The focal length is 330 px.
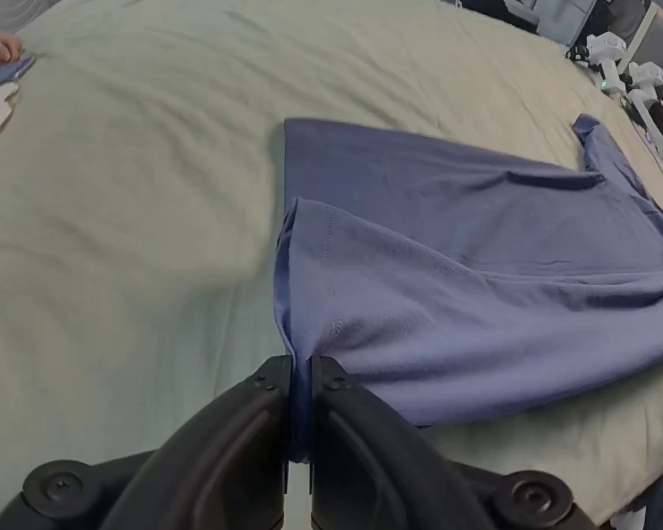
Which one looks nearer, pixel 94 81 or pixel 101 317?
pixel 101 317

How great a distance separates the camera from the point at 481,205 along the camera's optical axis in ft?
0.97

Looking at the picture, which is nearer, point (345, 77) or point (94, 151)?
point (94, 151)

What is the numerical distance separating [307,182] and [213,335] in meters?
0.15

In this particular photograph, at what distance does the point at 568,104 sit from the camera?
0.52m

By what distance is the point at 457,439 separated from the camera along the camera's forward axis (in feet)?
0.66

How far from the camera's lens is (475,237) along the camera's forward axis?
0.27 metres

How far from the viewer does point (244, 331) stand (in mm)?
214

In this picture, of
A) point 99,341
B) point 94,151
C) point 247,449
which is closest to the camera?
point 247,449

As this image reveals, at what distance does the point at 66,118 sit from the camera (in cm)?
27.0

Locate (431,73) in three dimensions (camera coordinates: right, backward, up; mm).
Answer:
(162, -432, 289)

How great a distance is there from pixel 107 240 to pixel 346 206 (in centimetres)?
20.0

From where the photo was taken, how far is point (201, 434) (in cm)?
6.7

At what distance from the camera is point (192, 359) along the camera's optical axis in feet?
0.65

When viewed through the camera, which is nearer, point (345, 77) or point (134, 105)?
point (134, 105)

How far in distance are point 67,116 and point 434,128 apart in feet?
1.47

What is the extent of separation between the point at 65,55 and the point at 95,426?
0.55 metres

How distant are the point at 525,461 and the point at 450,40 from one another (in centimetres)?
70.0

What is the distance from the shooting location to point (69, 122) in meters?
0.27

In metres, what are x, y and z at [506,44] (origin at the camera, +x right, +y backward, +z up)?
(0.454, -0.615, 0.530)

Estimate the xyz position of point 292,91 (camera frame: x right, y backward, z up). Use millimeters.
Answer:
(-45, -345, 204)

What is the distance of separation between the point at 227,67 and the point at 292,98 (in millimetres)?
111

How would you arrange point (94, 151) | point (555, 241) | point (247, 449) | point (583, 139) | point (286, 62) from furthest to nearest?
1. point (583, 139)
2. point (286, 62)
3. point (555, 241)
4. point (94, 151)
5. point (247, 449)
